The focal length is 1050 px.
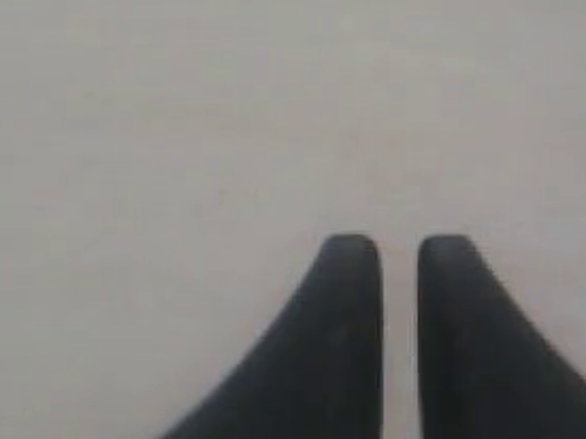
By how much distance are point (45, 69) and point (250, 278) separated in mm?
154

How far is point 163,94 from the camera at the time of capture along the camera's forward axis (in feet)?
1.46

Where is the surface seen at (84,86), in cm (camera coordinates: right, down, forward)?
(-8.7, -5.6, 44.9)

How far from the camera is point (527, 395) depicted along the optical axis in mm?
82

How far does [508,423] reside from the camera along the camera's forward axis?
7.8cm

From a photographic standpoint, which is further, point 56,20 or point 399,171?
point 56,20

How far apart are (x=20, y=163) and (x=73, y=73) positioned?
59mm

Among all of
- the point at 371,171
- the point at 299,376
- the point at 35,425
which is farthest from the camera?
the point at 371,171

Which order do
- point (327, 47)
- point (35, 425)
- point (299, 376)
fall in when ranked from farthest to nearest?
point (327, 47) > point (35, 425) > point (299, 376)

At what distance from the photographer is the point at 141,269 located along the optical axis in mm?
372

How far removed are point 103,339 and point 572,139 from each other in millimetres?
200

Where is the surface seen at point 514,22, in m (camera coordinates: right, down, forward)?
(0.105, -0.093, 0.485)

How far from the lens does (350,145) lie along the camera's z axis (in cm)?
41.9

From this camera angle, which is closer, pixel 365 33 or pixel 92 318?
pixel 92 318

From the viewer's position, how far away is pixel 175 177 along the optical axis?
16.01 inches

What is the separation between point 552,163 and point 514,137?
0.069 feet

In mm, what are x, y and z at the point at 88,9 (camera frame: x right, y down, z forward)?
(-95, -98, 493)

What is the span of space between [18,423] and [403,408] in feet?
0.37

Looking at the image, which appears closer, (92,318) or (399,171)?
(92,318)

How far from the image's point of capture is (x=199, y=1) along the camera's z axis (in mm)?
499

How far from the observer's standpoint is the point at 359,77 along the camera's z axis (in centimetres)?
45.1

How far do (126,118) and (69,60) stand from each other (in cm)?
4.9

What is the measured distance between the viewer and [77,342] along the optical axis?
349 millimetres
